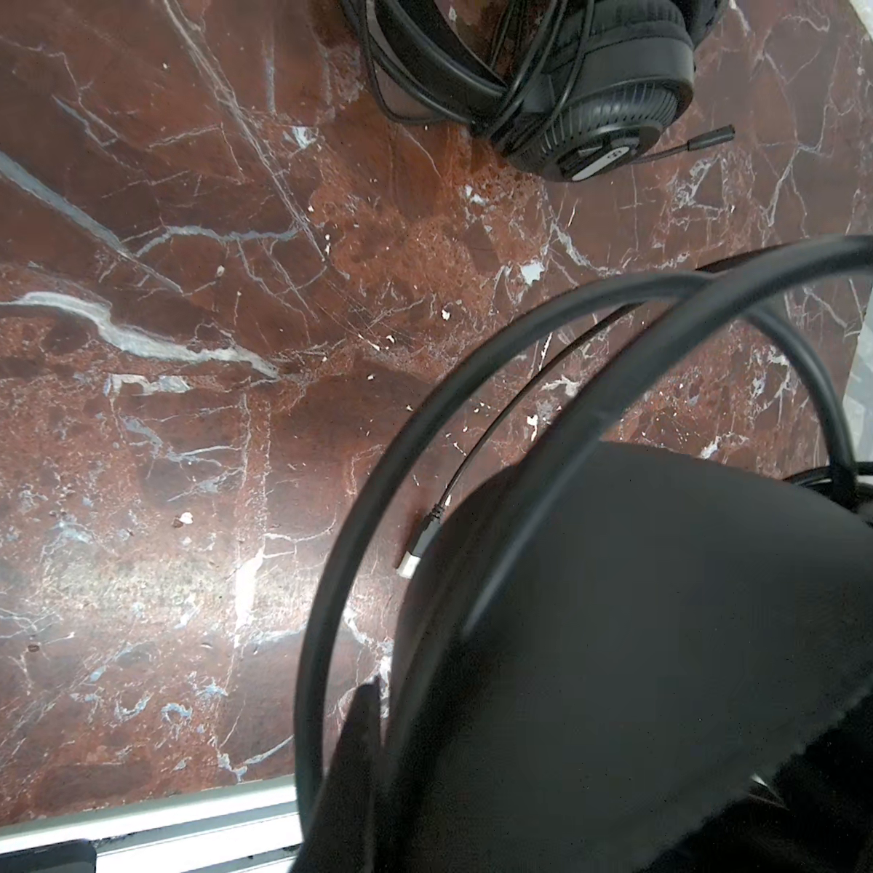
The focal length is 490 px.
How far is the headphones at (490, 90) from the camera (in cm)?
25.6
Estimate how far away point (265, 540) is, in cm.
27.9
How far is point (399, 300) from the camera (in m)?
0.298
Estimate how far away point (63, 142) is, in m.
0.209
